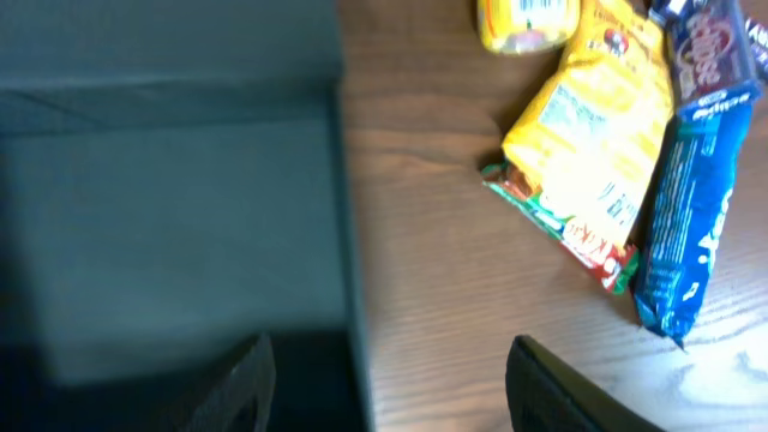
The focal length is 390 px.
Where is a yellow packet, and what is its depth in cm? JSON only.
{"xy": [582, 142], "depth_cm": 23.3}
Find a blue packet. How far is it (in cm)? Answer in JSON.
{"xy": [694, 192], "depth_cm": 25.5}
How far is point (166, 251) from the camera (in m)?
0.222
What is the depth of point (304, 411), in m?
0.248
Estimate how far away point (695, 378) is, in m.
0.316
